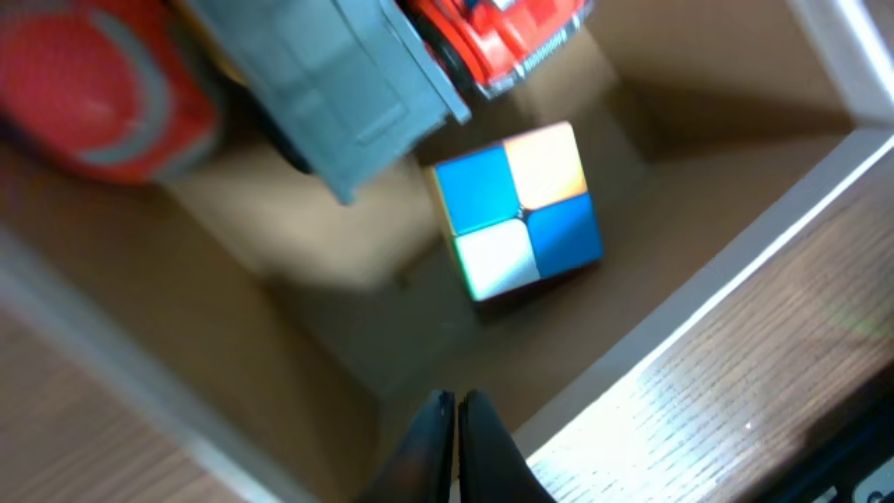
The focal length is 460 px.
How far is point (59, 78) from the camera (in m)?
0.11
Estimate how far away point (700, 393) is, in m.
0.24
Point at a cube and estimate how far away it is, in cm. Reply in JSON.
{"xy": [513, 203], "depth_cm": 15.4}
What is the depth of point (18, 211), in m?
0.10
